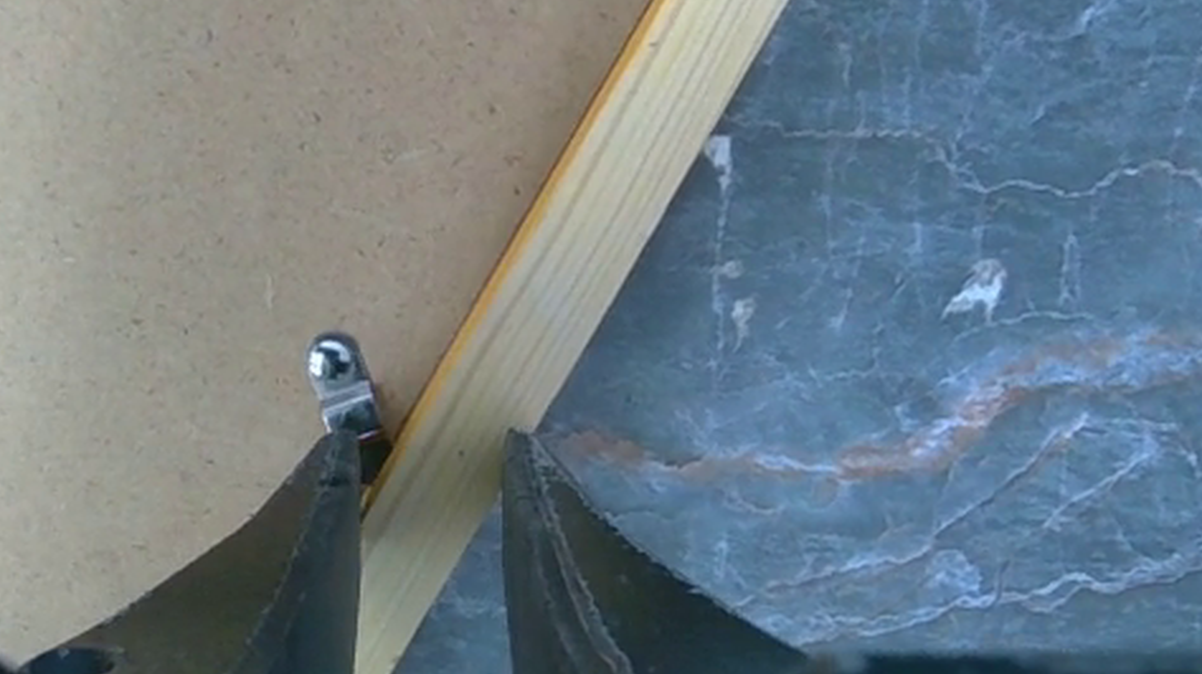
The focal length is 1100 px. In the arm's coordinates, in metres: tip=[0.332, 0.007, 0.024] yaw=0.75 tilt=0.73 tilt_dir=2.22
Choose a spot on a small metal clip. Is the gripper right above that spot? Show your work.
Small metal clip: at (338, 368)
Where the gripper would land: (427, 439)
Offset right in the image ≈ -0.012 m
Offset up in the image ≈ 0.009 m
Image right, in the arm's axes = (cos(yaw), sin(yaw)) = (cos(0.75), sin(0.75)) = (0.732, 0.682)
Image up, in the arm's axes = (-sin(yaw), cos(yaw)) = (-0.682, 0.732)
Move = offset right × image right + offset up × image up = -0.012 × (0.732, 0.682) + 0.009 × (-0.682, 0.732) = (-0.015, -0.002) m
Goal = tip + move = (0.332, 0.007) + (-0.015, -0.002) = (0.317, 0.005) m
Length of the move = √((-0.015)² + (-0.002)²) = 0.015 m
Lined up (within 0.02 m)? 0.015 < 0.02, so yes
